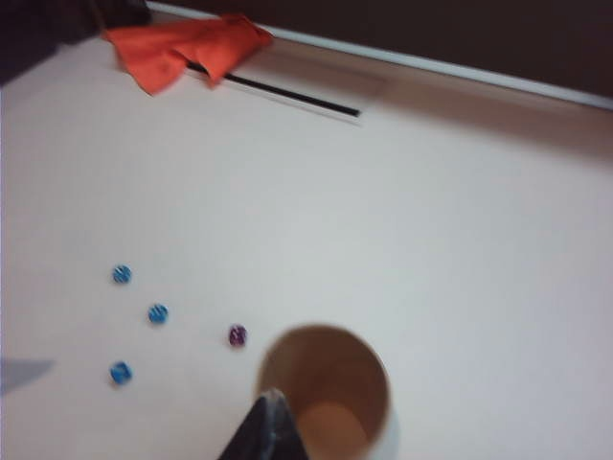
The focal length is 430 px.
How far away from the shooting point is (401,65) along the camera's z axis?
0.627 metres

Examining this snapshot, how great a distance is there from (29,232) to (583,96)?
2.145 ft

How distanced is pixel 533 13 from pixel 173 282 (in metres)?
0.480

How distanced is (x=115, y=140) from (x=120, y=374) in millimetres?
329

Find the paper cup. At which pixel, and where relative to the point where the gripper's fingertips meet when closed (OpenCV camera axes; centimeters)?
(335, 384), offset (2.5, 6.7, 19.6)

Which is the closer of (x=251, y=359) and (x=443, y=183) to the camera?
(x=251, y=359)

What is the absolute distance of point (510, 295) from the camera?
1.199 ft

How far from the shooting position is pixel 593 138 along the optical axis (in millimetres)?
491

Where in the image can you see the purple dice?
(238, 335)

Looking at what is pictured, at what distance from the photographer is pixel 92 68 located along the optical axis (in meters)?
0.685

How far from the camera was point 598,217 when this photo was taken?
0.415m

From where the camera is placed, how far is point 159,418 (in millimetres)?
318

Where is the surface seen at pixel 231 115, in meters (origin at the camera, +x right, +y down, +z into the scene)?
(-0.106, -0.148, 0.572)

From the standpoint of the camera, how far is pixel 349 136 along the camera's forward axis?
1.726 ft

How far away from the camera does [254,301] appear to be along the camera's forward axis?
1.242ft

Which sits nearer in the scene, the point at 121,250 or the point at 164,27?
the point at 121,250

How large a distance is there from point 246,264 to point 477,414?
0.225 metres

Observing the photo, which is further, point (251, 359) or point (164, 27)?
point (164, 27)

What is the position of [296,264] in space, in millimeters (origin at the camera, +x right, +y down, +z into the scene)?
(-14, 33, 403)
